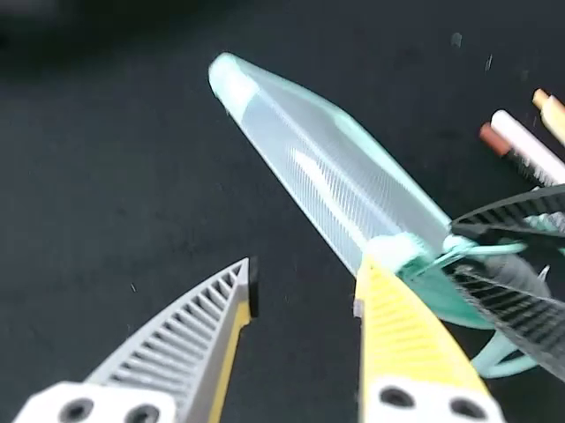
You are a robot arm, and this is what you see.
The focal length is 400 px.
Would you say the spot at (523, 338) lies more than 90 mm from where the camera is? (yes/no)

yes

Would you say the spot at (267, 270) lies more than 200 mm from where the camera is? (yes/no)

yes

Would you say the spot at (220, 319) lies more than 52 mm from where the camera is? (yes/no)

yes

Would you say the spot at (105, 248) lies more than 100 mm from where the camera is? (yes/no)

yes

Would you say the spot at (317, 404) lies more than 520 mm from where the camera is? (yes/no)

no

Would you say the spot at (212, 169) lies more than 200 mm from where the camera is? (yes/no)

yes

